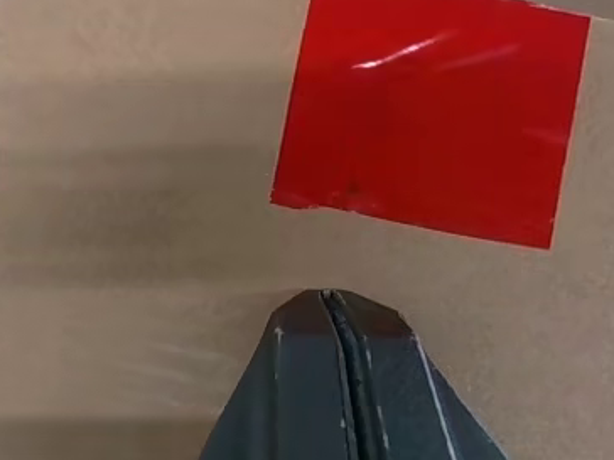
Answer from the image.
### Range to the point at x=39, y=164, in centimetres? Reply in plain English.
The range from the camera to the point at x=39, y=164 is 10.1 cm.

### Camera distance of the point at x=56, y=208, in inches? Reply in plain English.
The point at x=56, y=208 sits 4.0 in from the camera.

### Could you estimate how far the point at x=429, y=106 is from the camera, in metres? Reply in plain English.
The point at x=429, y=106 appears at a camera distance of 0.102 m.

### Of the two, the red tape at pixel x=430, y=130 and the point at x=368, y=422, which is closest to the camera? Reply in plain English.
Comparing the red tape at pixel x=430, y=130 and the point at x=368, y=422, the smaller distance from the camera belongs to the point at x=368, y=422.

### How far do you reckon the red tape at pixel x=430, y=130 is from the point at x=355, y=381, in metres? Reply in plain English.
The vector from the red tape at pixel x=430, y=130 to the point at x=355, y=381 has a length of 0.046 m.

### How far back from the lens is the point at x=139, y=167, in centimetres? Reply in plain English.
Seen from the camera, the point at x=139, y=167 lies at a depth of 10.1 cm.

